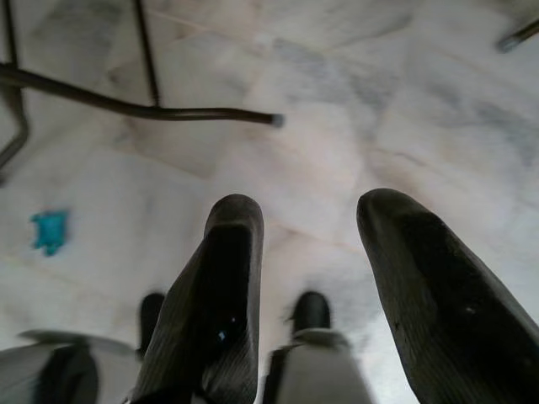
<question>Tell me the width of the small blue toy in the real world.</question>
<answer>6.5 centimetres</answer>
<question>Where along the depth axis is the small blue toy, counting from the camera?</question>
<answer>66.9 centimetres</answer>
